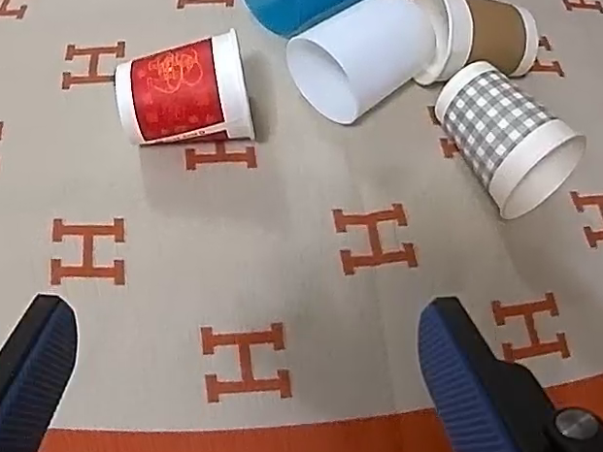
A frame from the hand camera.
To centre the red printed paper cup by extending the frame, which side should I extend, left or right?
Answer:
left
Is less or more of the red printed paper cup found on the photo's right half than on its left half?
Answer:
less
